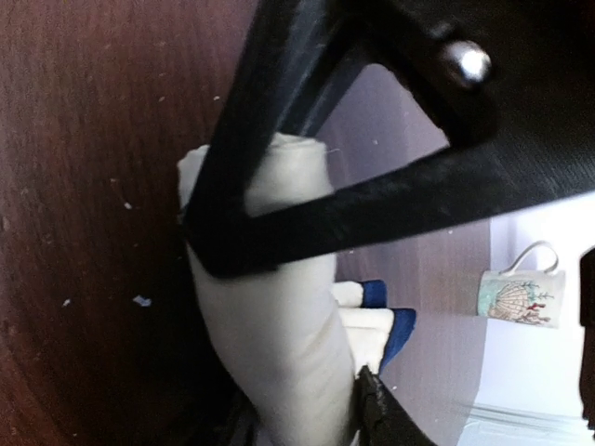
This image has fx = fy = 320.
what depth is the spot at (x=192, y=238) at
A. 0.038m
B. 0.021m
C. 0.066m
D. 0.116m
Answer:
C.
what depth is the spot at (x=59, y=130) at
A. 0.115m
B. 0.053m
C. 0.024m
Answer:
B.
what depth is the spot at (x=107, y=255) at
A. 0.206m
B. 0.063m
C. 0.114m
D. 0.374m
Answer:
B.
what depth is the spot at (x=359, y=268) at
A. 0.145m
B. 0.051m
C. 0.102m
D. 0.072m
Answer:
A.
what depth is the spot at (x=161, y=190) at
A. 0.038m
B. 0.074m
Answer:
B.
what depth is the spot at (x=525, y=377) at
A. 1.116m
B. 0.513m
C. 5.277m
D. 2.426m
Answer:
B.
